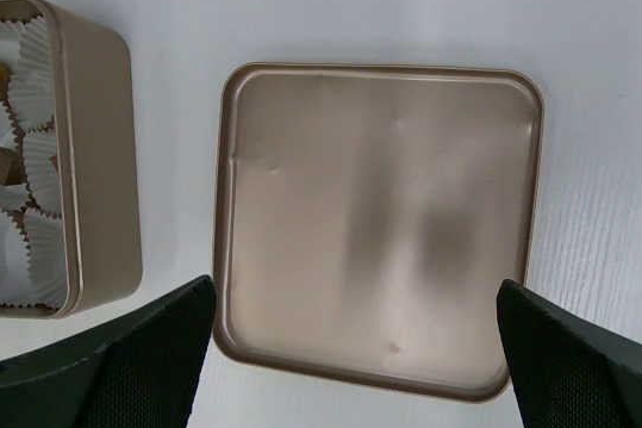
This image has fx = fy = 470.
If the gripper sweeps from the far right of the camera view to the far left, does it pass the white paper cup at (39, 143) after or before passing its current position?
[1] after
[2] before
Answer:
[1] after
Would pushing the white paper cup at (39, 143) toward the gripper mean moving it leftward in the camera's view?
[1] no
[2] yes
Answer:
[1] no
